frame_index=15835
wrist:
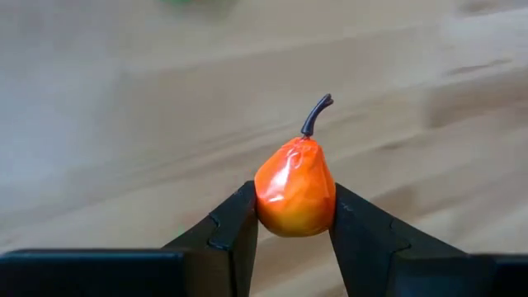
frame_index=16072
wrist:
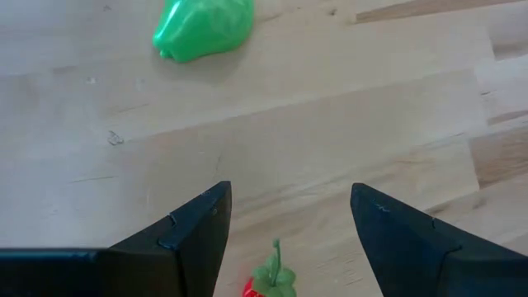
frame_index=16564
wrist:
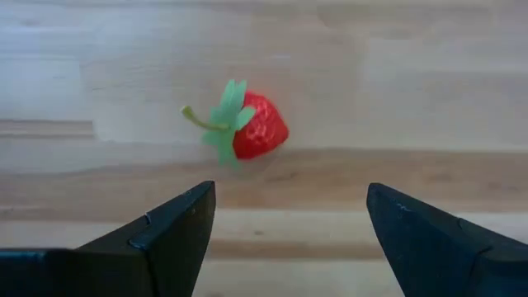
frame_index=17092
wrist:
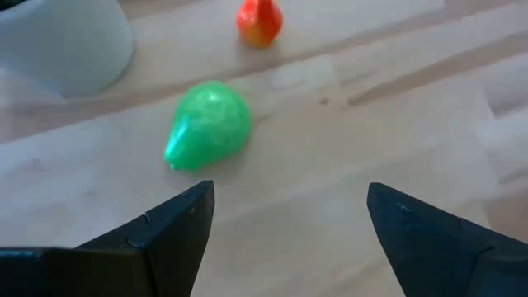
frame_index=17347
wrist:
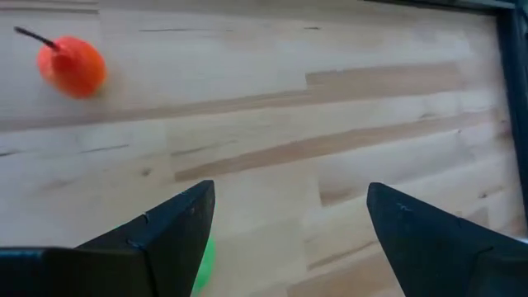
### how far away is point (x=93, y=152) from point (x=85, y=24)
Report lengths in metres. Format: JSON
{"answer_m": 0.078}

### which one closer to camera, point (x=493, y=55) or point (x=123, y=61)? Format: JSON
{"answer": "point (x=123, y=61)"}

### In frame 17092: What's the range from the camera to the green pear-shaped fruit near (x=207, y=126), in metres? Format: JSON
{"answer_m": 0.159}

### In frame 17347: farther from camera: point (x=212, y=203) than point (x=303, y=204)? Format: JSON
{"answer": false}

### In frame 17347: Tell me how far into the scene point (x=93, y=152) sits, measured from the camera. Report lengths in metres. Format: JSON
{"answer_m": 0.159}

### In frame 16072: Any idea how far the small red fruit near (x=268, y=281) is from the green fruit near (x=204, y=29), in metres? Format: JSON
{"answer_m": 0.142}

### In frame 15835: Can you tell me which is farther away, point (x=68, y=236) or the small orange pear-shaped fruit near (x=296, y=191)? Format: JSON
{"answer": "point (x=68, y=236)"}

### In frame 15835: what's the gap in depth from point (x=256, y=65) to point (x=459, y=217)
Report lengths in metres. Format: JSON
{"answer_m": 0.096}

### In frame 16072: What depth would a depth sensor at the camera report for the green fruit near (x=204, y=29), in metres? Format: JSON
{"answer_m": 0.140}

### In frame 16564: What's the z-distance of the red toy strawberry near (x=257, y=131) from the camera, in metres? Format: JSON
{"answer_m": 0.111}

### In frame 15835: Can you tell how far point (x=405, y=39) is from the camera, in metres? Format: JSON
{"answer_m": 0.211}

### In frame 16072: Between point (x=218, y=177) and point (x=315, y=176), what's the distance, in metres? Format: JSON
{"answer_m": 0.060}

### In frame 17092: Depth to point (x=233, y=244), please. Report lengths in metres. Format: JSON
{"answer_m": 0.166}

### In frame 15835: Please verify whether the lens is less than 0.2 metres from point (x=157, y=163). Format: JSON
{"answer": true}

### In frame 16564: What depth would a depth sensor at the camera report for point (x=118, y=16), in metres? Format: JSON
{"answer_m": 0.117}

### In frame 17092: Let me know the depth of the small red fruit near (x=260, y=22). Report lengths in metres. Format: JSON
{"answer_m": 0.168}

